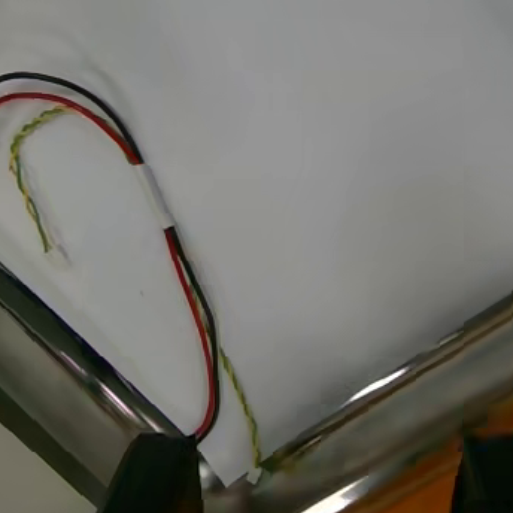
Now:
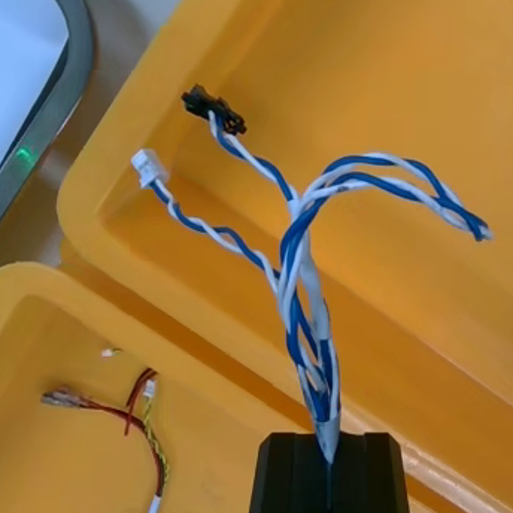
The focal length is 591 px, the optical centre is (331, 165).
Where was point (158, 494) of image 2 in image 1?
out of view
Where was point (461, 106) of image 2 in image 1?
out of view
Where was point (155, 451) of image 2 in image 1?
out of view
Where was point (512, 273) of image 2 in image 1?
out of view
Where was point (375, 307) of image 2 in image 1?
out of view
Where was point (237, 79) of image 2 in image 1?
out of view
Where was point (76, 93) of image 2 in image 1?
out of view
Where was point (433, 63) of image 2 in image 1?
out of view
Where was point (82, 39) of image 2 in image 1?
out of view
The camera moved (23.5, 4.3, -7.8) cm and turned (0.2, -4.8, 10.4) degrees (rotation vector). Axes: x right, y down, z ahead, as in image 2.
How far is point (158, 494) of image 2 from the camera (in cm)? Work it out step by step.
In image 1: out of view, so can't triangulate
Depth ≈ 34.2 cm
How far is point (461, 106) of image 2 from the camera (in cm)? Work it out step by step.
In image 1: out of view, so can't triangulate
Depth ≈ 25.4 cm
